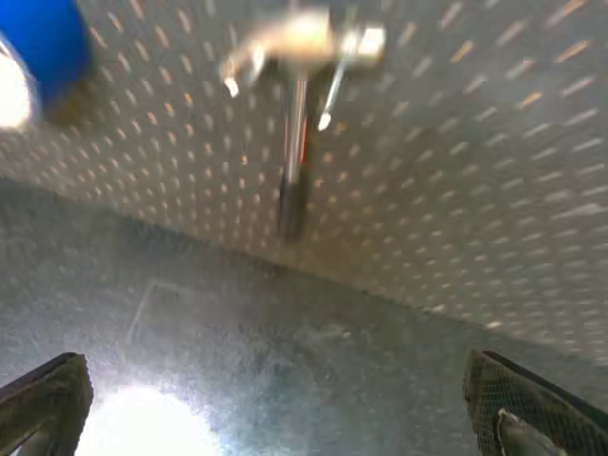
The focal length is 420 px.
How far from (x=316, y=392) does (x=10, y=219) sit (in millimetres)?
318

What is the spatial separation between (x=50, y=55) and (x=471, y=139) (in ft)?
0.695

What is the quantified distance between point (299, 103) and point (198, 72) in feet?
0.179

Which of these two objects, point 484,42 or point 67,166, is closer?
point 484,42

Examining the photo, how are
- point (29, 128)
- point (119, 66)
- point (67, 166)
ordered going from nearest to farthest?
point (119, 66) < point (29, 128) < point (67, 166)

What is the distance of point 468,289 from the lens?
0.333 m

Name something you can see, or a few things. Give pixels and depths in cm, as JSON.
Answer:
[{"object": "hammer", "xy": [299, 89], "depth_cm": 20.4}]

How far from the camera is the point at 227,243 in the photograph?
374mm

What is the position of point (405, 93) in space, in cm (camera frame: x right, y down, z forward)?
(4.6, -6.1, 19.2)

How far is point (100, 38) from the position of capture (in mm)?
207

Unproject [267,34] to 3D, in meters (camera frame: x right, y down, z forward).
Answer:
(-0.016, -0.085, 0.182)

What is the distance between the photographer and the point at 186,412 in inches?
13.36

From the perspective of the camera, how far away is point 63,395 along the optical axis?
81 mm

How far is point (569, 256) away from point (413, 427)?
19.0 cm

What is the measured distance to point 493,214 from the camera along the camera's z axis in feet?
0.826

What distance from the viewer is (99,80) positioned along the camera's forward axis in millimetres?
234

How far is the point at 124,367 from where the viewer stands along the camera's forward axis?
34.3cm

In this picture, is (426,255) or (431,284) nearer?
(426,255)
